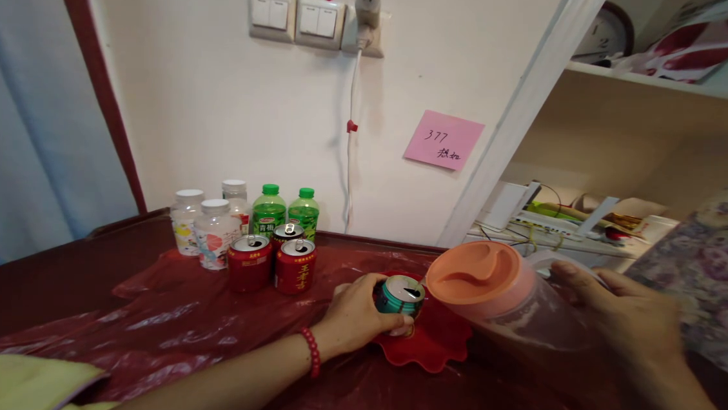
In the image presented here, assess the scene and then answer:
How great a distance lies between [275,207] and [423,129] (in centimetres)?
40.7

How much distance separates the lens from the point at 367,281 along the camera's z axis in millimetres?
305

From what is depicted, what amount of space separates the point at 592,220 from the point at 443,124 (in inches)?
23.92

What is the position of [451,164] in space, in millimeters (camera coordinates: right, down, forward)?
(209, -128, 472)

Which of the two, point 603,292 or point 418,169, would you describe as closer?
point 603,292

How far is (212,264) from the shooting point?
39.8cm

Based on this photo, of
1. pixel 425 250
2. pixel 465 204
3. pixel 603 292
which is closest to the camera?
pixel 603 292

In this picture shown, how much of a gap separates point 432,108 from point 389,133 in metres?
0.110

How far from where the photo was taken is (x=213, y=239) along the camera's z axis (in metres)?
0.369

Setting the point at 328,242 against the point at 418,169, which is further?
the point at 328,242

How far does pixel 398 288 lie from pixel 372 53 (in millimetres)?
545

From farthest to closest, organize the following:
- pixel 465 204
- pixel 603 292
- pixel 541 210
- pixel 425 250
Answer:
pixel 541 210, pixel 425 250, pixel 465 204, pixel 603 292

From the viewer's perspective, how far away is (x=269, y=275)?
1.217 ft

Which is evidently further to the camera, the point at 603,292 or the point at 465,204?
the point at 465,204

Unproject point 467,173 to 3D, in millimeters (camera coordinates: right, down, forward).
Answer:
(252, -104, 484)

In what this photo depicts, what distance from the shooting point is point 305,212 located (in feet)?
1.592

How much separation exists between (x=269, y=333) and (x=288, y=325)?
0.086ft

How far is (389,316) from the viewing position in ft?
0.898

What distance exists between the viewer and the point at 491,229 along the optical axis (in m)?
0.602

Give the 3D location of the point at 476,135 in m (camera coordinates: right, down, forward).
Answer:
(0.252, -0.207, 0.442)

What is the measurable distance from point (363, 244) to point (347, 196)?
7.02 inches

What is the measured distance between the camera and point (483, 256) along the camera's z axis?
0.852 ft

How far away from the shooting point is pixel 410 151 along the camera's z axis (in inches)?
18.24
